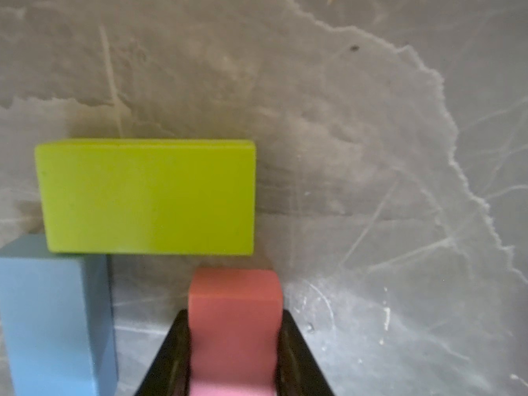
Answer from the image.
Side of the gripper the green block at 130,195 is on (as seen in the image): left
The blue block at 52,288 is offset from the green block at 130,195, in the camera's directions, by 1.1 in to the left, 1.1 in down and 0.3 in forward.
